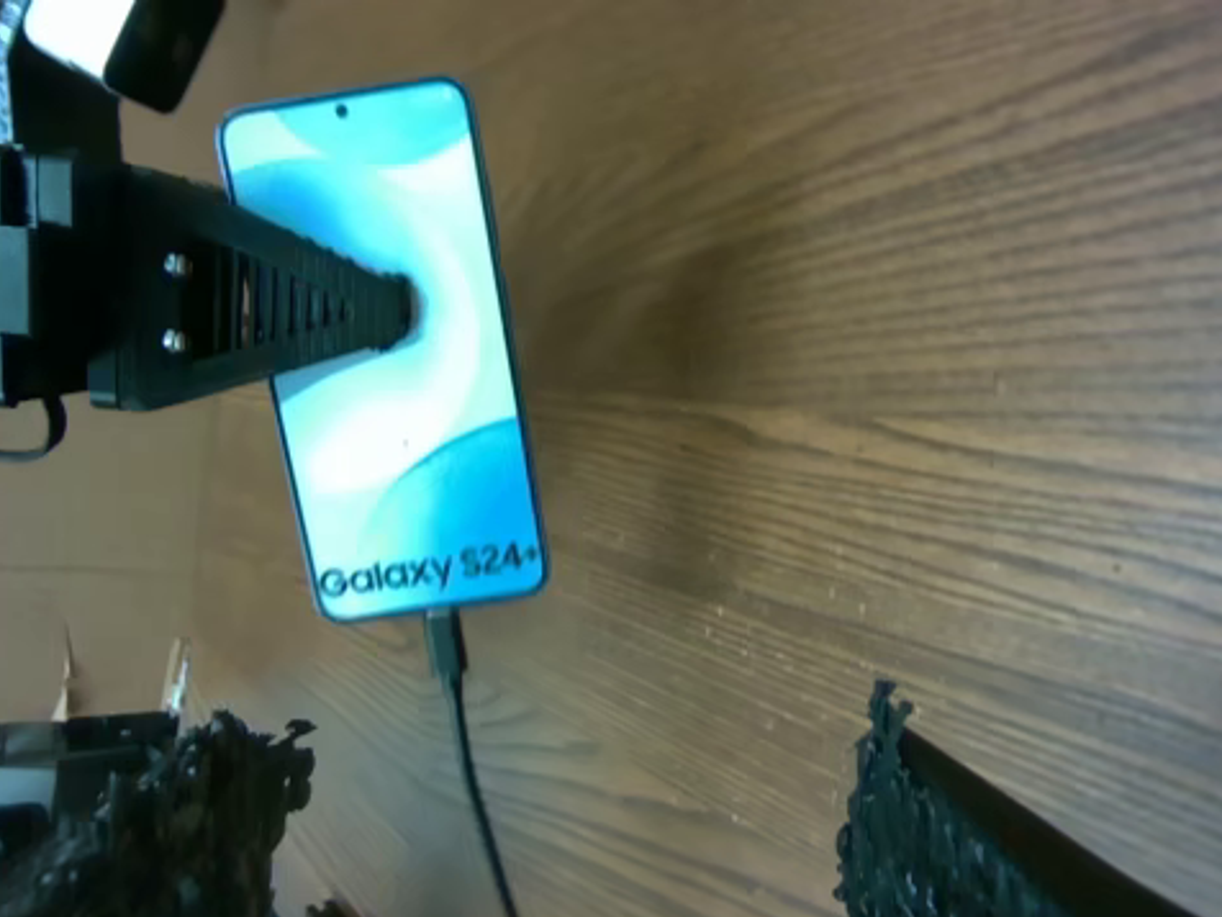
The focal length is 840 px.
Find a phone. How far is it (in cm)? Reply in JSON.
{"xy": [352, 165], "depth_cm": 23.8}
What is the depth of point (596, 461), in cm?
40.8
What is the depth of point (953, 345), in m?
0.28
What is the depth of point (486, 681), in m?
0.46
